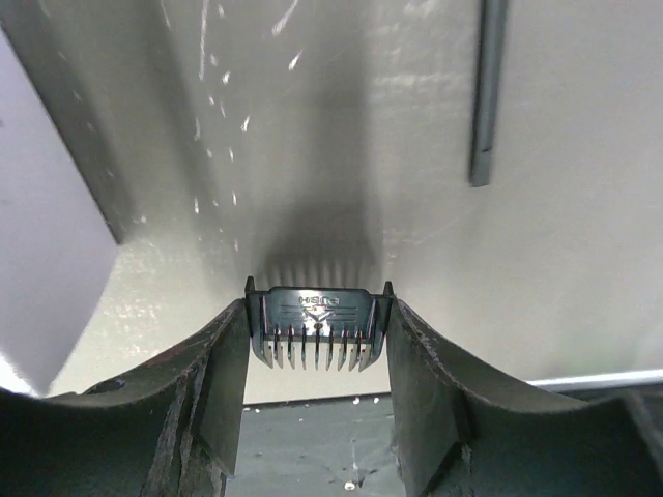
The extra depth of the black guard comb at (319,329) over the thin dark stick at (487,93) is 2.8 cm.
The black guard comb at (319,329) and the thin dark stick at (487,93) sit about 9.3 cm from each other.
The Euclidean distance from the spot at pixel (39,133) to the spot at pixel (516,232) measures 15.5 cm.
Going straight from the spot at pixel (9,161) to the spot at pixel (574,116) covers 15.5 cm.
The spot at pixel (9,161) is at a depth of 9.2 cm.
The picture puts the spot at pixel (574,116) at a depth of 12.6 cm.
